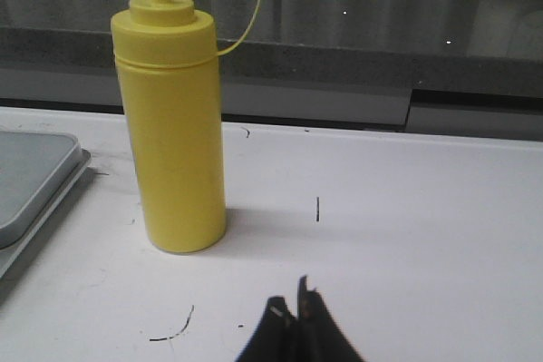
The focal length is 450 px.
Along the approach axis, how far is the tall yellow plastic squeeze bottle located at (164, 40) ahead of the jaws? 0.167 m
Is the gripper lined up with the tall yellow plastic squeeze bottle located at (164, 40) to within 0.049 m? no
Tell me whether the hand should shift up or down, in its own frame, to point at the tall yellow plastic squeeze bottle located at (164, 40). up
